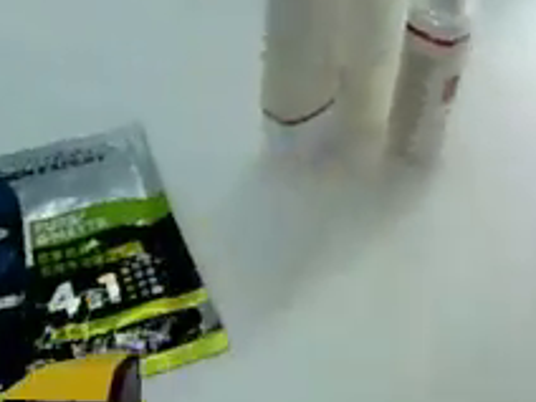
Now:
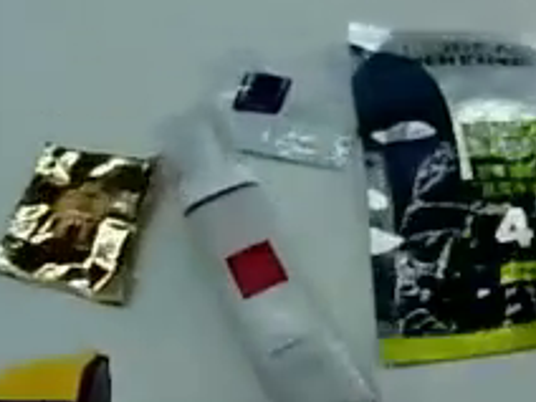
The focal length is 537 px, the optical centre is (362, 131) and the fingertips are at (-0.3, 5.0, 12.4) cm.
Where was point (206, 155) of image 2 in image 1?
out of view
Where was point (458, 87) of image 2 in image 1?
[32, 193]
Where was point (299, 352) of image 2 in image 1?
out of view
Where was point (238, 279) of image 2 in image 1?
out of view
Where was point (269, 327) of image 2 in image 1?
out of view
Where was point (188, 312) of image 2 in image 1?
out of view
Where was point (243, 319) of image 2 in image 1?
out of view
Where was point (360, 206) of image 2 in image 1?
out of view
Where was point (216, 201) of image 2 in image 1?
out of view
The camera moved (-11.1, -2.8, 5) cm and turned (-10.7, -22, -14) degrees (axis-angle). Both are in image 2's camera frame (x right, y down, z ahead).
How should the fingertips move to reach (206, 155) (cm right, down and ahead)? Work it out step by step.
Same point in image 1: out of view, so can't triangulate
Estimated depth ≈ 18.6 cm
Right of the camera ≈ -5.6 cm
Down from the camera ≈ 0.8 cm
From the fingertips = (right, down, depth) − fingertips = (-5.6, 0.8, 18.6) − (-0.3, 5.0, 12.4) = (-5.3, -4.2, 6.2) cm
If I closed now, would that point be between the fingertips? no
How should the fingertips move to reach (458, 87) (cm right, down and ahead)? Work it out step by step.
Same point in image 1: (32, 193)
Lens distortion: too large to triangulate
Estimated depth ≈ 23.8 cm
Right of the camera = (x − centre x) × depth / focal length = (458 − 362) × 23.8 / 537 = 4.3 cm
Down from the camera = (y − centre y) × depth / focal length = (87 − 131) × 23.8 / 537 = -2.0 cm
From the fingertips = (right, down, depth) − fingertips = (4.3, -2.0, 23.8) − (-0.3, 5.0, 12.4) = (4.6, -7.0, 11.4) cm
If I closed now, would that point be between the fingertips? no
